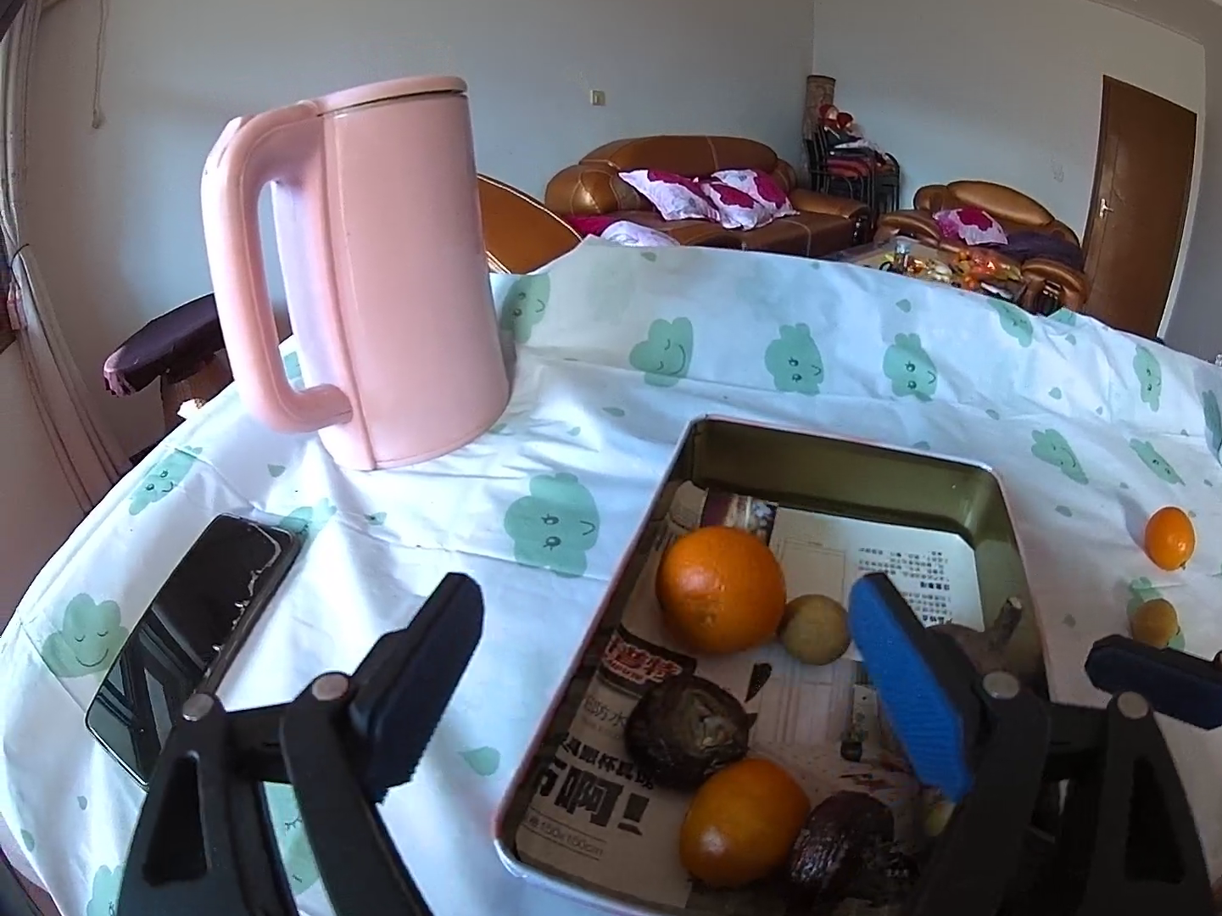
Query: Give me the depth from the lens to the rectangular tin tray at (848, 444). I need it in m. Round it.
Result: About 0.22 meters.
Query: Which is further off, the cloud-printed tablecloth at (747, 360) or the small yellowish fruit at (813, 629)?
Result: That would be the cloud-printed tablecloth.
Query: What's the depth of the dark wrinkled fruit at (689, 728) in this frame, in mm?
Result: 135 millimeters from the camera.
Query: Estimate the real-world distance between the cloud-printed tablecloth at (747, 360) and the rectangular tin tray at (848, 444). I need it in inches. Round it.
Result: ~6 inches
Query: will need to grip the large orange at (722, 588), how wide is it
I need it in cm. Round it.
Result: I'd estimate 4 centimeters.
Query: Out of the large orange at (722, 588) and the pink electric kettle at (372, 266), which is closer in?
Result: The large orange is closest.
